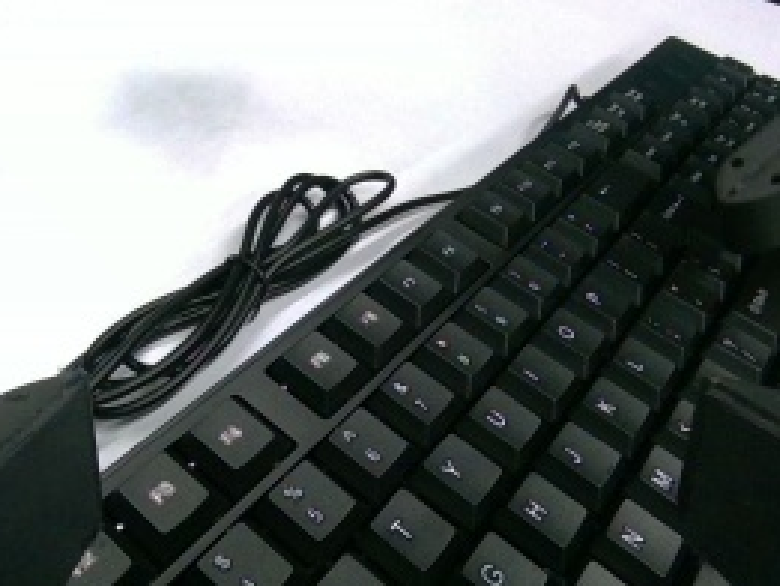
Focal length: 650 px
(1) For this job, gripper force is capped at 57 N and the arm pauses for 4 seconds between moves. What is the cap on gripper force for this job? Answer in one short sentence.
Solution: The gripper force is capped at 57 N.
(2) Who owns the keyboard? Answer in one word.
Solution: Unknown
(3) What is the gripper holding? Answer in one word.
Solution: Nothing
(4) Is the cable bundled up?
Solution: Yes, it is bundled.
